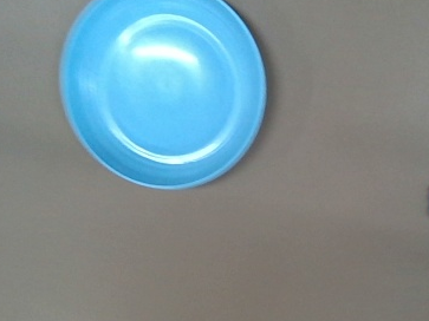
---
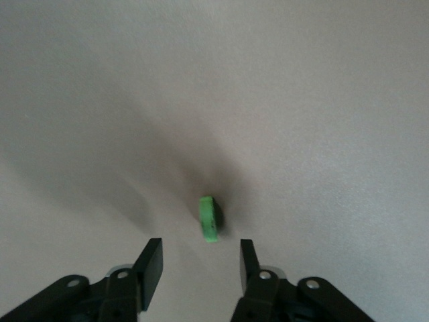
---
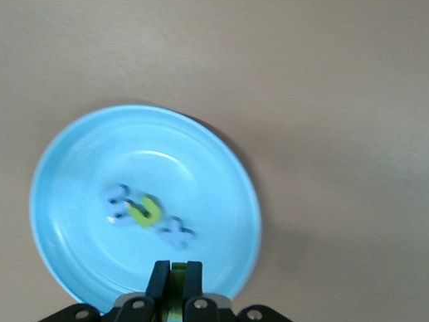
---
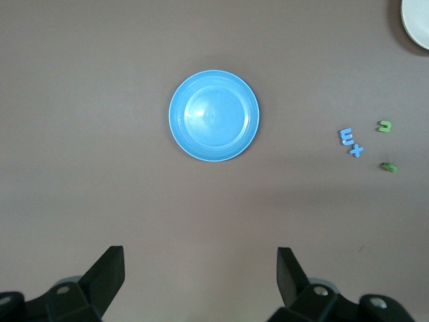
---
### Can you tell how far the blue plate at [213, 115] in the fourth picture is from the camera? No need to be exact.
Its depth is about 59cm.

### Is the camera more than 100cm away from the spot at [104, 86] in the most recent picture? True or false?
False.

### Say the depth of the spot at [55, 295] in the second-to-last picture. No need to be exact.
Close to 32cm.

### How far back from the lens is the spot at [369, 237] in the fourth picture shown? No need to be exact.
That's 62cm.

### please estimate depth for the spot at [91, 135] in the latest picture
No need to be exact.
About 61cm from the camera.

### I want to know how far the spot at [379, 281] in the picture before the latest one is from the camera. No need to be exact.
28cm, roughly.

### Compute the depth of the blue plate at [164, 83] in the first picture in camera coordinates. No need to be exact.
It's roughly 47cm from the lens.

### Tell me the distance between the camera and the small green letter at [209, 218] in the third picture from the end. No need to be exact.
16cm or so.

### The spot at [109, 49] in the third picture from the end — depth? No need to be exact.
15cm, roughly.

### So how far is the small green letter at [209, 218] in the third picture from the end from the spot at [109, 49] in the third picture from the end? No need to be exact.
Just about 12cm.

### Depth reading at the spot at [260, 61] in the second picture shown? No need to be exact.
Somewhere near 15cm.

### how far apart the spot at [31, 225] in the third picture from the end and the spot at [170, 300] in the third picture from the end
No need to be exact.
They're about 11cm apart.

